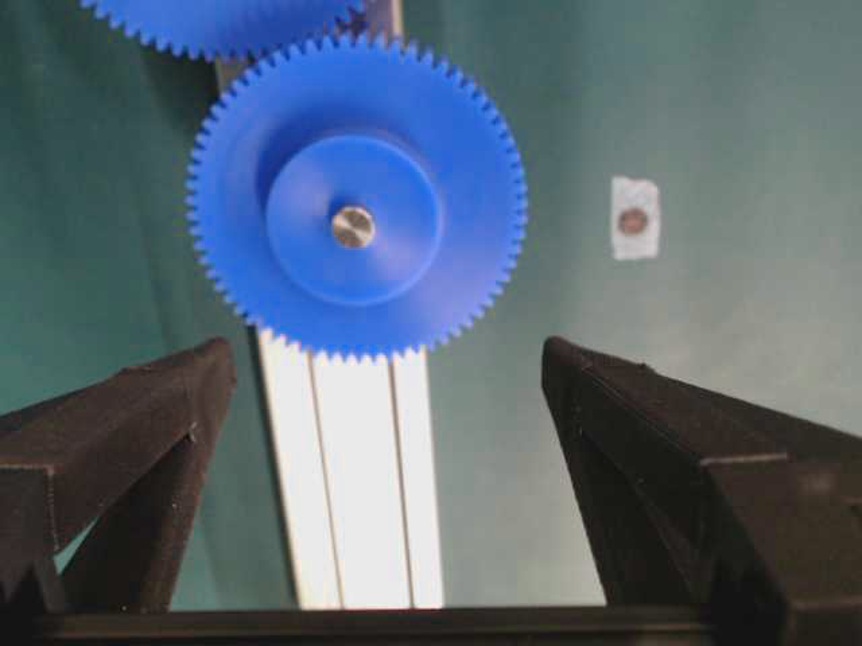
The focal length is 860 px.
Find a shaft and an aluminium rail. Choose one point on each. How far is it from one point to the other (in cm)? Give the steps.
Shaft: at (353, 224), depth ≈ 25.0 cm
Aluminium rail: at (353, 471), depth ≈ 36.1 cm
Difference across the image ≈ 9.3 cm
Depth difference = 36.1 − 25.0 = 11.1 cm
Straight-line distance = √(difference across the image² + depth difference²) = √(9.3² + 11.1²) = 14.5 cm
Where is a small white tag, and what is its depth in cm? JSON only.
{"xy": [633, 217], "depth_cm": 33.2}
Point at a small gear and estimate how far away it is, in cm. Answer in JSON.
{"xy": [357, 198], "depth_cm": 24.9}
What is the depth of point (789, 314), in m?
0.346
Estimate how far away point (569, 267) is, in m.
0.341
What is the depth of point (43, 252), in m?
0.340
